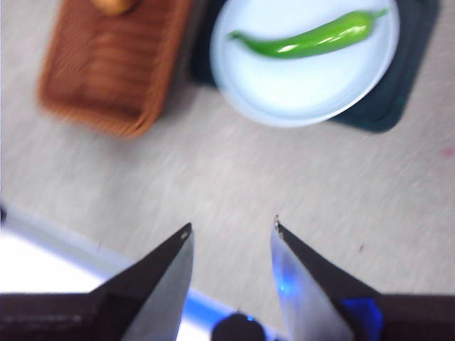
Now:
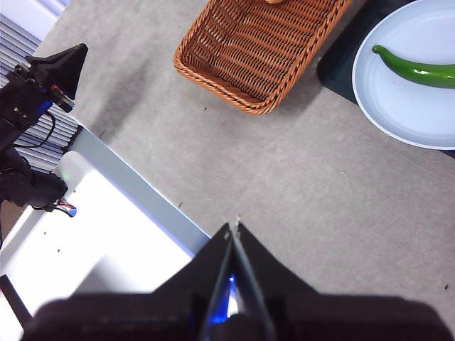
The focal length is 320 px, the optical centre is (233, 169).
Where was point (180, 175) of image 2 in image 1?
[91, 215]
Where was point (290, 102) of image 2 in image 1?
[174, 108]
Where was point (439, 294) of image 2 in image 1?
[356, 256]
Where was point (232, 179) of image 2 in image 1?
[142, 203]
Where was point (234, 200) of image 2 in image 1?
[151, 225]
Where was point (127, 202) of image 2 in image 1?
[47, 259]
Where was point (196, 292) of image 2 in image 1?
on the gripper
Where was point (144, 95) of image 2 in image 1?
[28, 141]
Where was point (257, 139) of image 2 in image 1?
[154, 155]
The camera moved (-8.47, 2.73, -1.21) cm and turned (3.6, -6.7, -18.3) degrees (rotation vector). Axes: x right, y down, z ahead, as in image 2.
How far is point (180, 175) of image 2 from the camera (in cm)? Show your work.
Same point in image 1: (91, 215)
Lens distortion: small
Corrected for the turn = (91, 215) rotated by (-3.6, 6.7, 18.3) degrees = (123, 193)
Disparity in x = 123 − 180 = -57 px
Pixels from centre = 123 − 233 = -110 px
Depth = (focal length × move right − pixels from centre × move ahead) / disparity = (320 × (-8.47) − (-110) × (-1.21)) / (-57) = (-2710.4 − 133.1) / (-57) = -2843.5 / (-57) = 49.9 cm
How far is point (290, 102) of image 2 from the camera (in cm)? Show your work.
Same point in image 1: (174, 108)
Lens distortion: small
Corrected for the turn = (174, 108) rotated by (-3.6, 6.7, 18.3) degrees = (230, 120)
Disparity in x = 230 − 290 = -60 px
Pixels from centre = 230 − 233 = -3 px
Depth = (focal length × move right − pixels from centre × move ahead) / disparity = (320 × (-8.47) − (-3) × (-1.21)) / (-60) = (-2710.4 − 3.63) / (-60) = -2714.03 / (-60) = 45.2 cm
